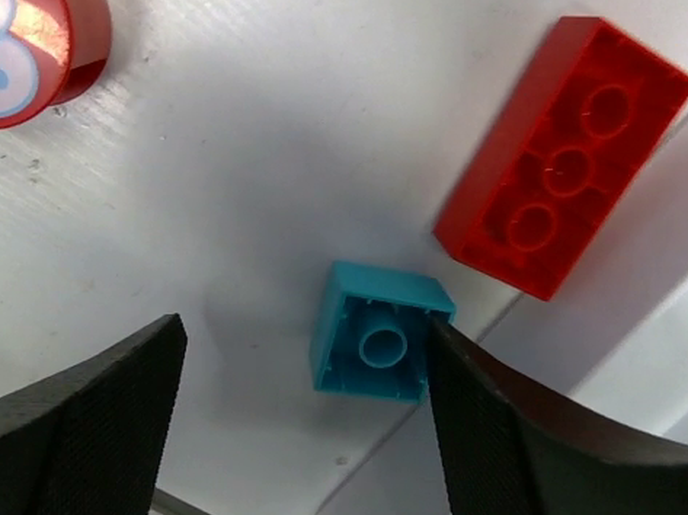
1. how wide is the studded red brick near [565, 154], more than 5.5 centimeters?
no
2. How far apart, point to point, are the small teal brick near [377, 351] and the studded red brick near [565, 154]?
6.9 centimeters
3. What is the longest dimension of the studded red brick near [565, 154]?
6.2 centimeters
